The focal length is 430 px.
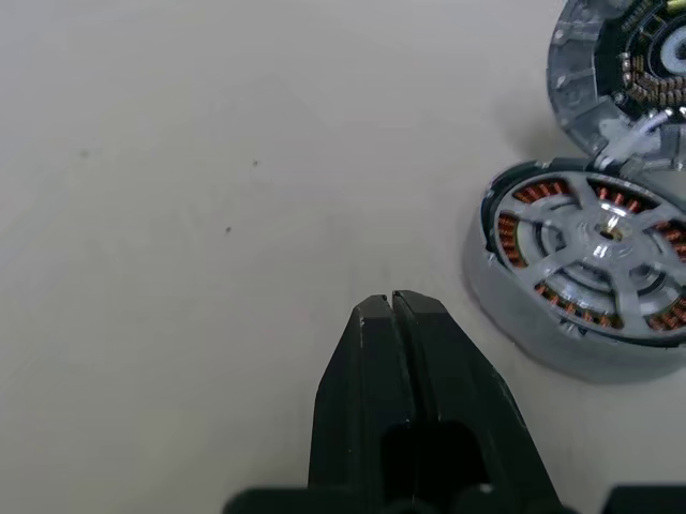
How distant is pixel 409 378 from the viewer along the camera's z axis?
0.067m

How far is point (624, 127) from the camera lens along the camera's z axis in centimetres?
17.3

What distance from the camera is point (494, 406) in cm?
6.4

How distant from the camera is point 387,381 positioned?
0.066m

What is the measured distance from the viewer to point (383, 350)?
7.2 centimetres

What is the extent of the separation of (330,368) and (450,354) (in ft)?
0.074

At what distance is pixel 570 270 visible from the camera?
5.76 inches

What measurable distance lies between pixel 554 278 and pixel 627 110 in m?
0.086

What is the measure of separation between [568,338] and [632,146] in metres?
0.095

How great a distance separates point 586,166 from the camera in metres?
0.175

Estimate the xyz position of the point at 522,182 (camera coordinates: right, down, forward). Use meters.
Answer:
(0.071, -0.031, 0.168)

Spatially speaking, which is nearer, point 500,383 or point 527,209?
point 500,383

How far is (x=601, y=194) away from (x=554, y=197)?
2.1 centimetres

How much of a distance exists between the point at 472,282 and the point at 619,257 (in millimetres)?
51

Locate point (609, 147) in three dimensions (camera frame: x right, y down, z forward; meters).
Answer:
(0.110, -0.048, 0.175)

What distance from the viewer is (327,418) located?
0.068 meters

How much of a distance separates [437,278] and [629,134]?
101 millimetres

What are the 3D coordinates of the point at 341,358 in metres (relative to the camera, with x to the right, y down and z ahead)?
(0.000, 0.017, 0.077)

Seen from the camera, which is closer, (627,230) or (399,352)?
(399,352)

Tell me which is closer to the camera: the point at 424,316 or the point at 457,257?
the point at 424,316

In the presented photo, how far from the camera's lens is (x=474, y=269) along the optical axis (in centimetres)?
15.4
